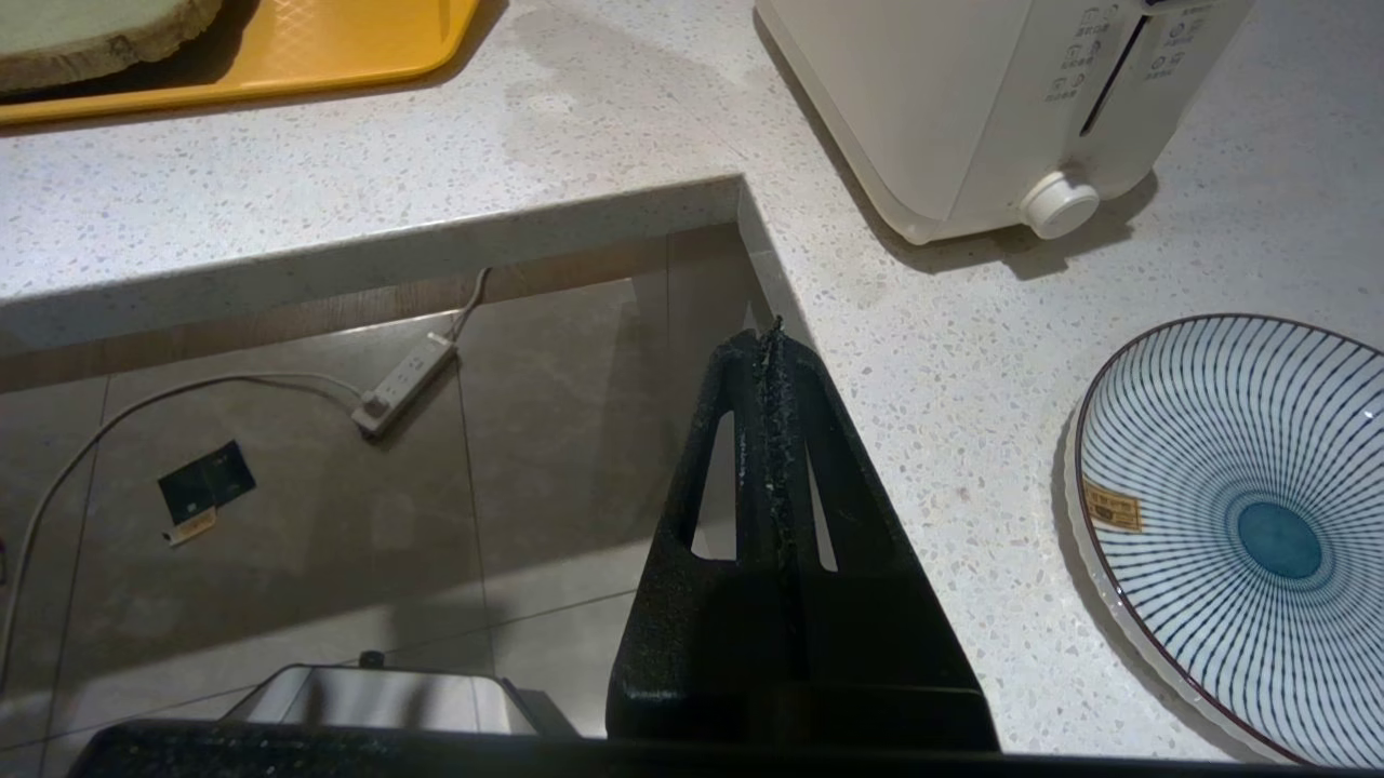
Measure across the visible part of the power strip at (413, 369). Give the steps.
Real size ≈ 21.9 cm
Opposite edges: (360, 429), (443, 337)
Size in the image = √((443 − 360)² + (429 − 337)²) = 124 px
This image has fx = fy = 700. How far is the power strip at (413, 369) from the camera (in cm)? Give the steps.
Distance from the camera = focal length × real size / size in the image = 700 × 21.9 / 124 = 123.6 cm
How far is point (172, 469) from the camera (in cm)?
117.6
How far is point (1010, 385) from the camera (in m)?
0.311
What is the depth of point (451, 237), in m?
0.352
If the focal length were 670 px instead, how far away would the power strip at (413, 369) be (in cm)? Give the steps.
Distance from the camera = focal length × real size / size in the image = 670 × 21.9 / 124 = 118.3 cm
